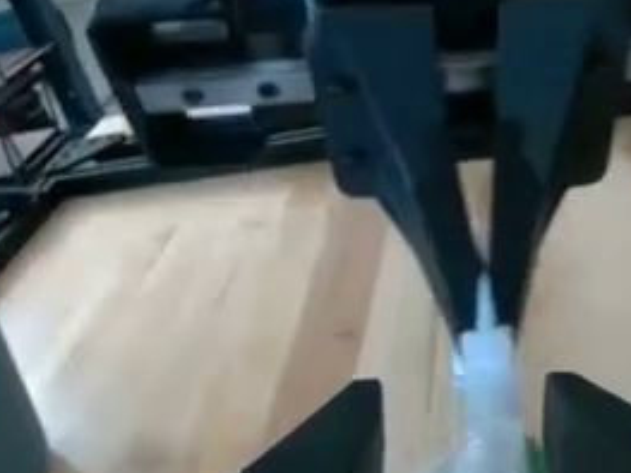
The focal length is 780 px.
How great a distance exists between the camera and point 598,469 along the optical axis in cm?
8.4

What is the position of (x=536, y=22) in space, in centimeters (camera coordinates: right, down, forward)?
(4.9, -4.7, 17.0)

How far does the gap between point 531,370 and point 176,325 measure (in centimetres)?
23.8

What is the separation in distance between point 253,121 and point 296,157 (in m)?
0.434

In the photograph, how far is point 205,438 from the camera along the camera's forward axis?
1.365 ft

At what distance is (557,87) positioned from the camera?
0.553 ft

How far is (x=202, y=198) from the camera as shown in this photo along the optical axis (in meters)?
0.661

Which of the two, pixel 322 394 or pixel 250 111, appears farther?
pixel 322 394

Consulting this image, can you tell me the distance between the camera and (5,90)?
1.726m

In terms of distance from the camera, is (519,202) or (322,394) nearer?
(519,202)

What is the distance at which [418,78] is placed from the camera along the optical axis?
17.4 cm

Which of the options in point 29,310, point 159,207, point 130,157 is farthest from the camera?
point 130,157

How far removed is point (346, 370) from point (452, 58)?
0.865 ft

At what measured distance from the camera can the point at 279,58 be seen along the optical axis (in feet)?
0.669

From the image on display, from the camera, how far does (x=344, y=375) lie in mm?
426

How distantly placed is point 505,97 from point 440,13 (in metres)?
0.033

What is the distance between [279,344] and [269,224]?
5.80 inches

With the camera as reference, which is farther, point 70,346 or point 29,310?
point 29,310

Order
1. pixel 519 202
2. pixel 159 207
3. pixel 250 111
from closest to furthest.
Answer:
pixel 519 202 < pixel 250 111 < pixel 159 207

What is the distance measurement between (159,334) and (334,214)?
154mm

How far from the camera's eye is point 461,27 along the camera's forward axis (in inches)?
7.56

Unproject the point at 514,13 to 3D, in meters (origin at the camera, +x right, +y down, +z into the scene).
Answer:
(0.044, -0.050, 0.171)

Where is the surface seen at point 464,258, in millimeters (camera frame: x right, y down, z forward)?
(31, 4, 159)
